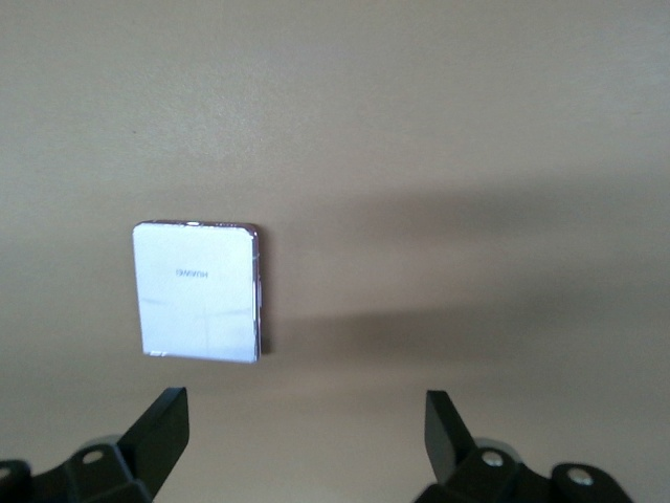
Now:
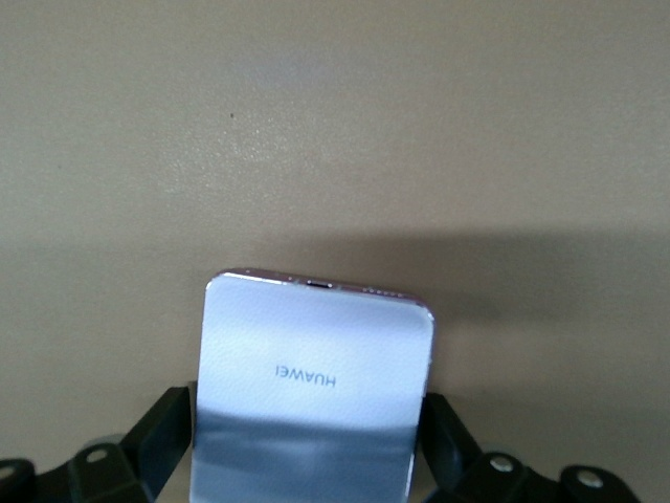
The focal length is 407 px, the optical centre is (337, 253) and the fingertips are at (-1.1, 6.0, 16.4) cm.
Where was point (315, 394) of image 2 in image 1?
[198, 282]
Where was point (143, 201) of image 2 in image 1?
[90, 192]
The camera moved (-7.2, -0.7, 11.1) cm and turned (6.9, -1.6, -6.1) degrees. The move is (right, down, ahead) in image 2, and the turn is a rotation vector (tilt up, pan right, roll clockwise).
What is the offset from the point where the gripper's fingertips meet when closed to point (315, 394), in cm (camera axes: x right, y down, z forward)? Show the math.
In image 1: (198, 282)
Lens distortion: small
Corrected for the turn = (198, 282) rotated by (-6.9, 1.6, 6.1) degrees = (204, 317)
Disparity in x = 204 - 315 = -111 px
Pixels from centre = 204 - 337 = -133 px
Depth = (focal length * move right - pixels from centre * move ahead) / disparity = (407 * (-7.2) - (-133) * 11.1) / (-111) = (-2930.4 - (-1476.3)) / (-111) = -1454.1 / (-111) = 13.1 cm
Right of the camera = (x - centre x) * depth / focal length = (315 - 337) * 13.1 / 407 = -0.7 cm
Down from the camera = (y - centre y) * depth / focal length = (394 - 253) * 13.1 / 407 = 4.5 cm
From the fingertips = (right, down, depth) - fingertips = (-0.7, 4.5, 13.1) - (-1.1, 6.0, 16.4) = (0.4, -1.5, -3.3) cm
Would the fingertips close on that exact spot? maybe
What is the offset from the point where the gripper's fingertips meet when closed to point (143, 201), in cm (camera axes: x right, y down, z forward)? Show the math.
In image 1: (90, 192)
Lens distortion: small, but the shift is too small to rely on once the turn is undone
Depth ~ 14.8 cm
Right of the camera = (x - centre x) * depth / focal length = (143 - 337) * 14.8 / 407 = -7.1 cm
Down from the camera = (y - centre y) * depth / focal length = (201 - 253) * 14.8 / 407 = -1.9 cm
From the fingertips = (right, down, depth) - fingertips = (-7.1, -1.9, 14.8) - (-1.1, 6.0, 16.4) = (-6.0, -7.9, -1.6) cm
Would the fingertips close on that exact spot? no
